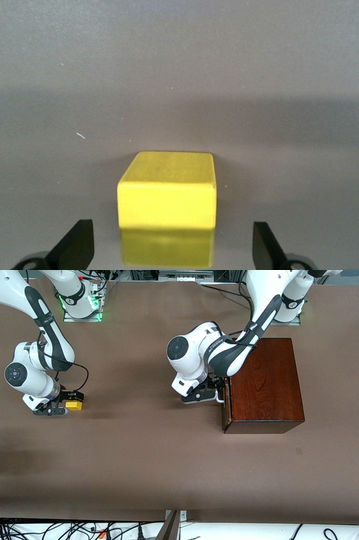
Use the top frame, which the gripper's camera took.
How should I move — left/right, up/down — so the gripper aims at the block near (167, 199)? Left 0.2 cm; up 3.0 cm.
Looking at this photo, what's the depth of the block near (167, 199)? 12.9 cm.
